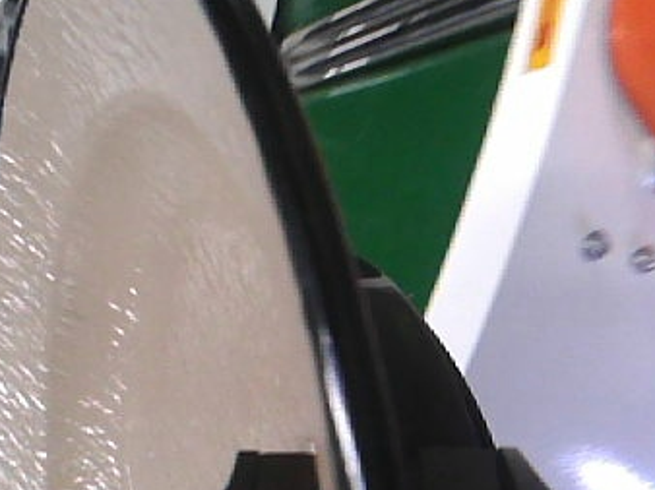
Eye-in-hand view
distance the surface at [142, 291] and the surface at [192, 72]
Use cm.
7.3 cm

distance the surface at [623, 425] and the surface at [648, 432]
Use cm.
2.2 cm

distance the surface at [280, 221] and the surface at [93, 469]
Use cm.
14.9 cm

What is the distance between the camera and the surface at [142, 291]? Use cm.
21.4 cm

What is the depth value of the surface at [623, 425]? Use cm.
59.5 cm

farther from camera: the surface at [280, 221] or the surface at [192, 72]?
the surface at [192, 72]

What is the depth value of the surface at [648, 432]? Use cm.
60.3 cm

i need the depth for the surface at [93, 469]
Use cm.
22.9 cm

